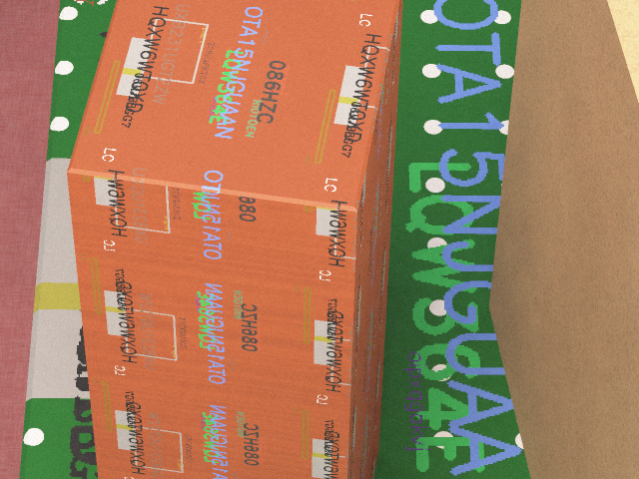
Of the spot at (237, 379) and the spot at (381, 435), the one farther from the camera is the spot at (381, 435).
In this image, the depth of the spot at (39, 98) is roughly two hundred centimetres.
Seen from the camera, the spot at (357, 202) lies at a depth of fifty-nine centimetres.
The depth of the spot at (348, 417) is sixty-five centimetres.
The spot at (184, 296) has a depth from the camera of sixty-two centimetres.
